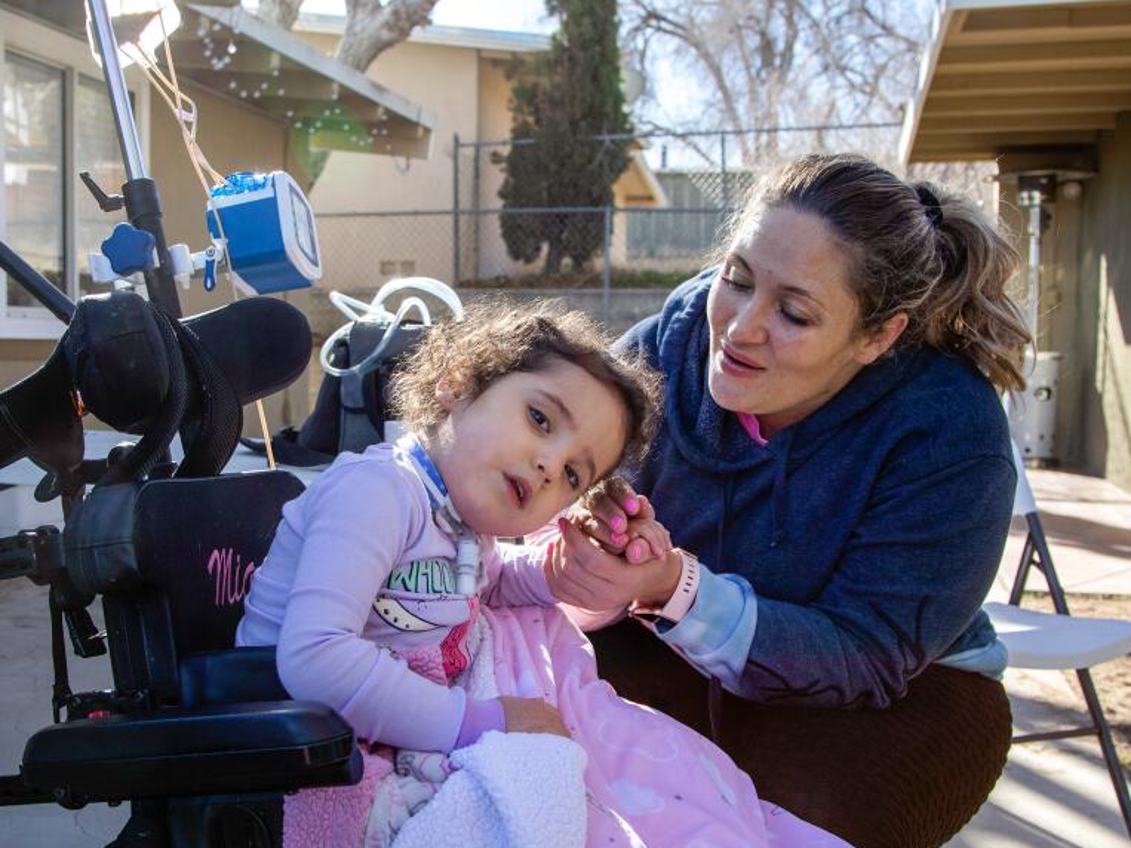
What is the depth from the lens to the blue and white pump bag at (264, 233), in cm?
179.6
